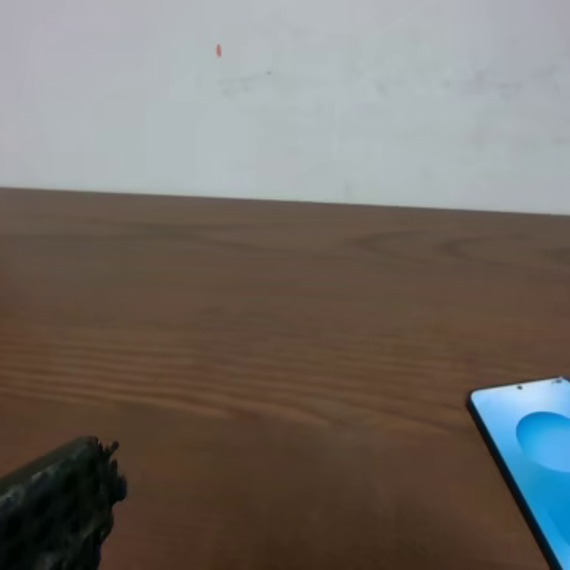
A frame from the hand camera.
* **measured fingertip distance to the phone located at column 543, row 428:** 0.250 m
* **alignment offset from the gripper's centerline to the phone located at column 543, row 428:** 0.116 m to the right, 0.142 m down
